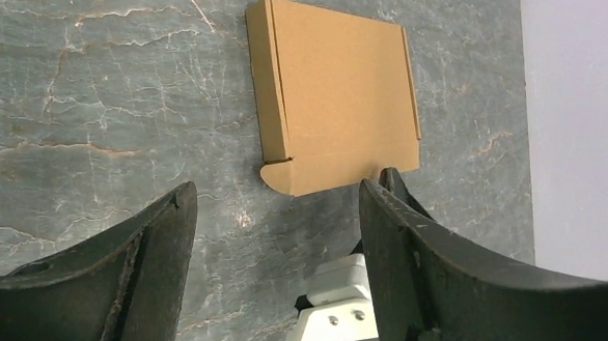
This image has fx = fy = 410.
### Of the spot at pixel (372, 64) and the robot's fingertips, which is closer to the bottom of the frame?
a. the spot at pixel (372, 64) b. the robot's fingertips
b

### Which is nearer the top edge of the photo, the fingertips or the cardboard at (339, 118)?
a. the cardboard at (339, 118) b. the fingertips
a

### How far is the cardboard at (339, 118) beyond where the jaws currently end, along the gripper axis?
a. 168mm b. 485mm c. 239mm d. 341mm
a

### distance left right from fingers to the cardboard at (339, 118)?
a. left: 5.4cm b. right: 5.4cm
b

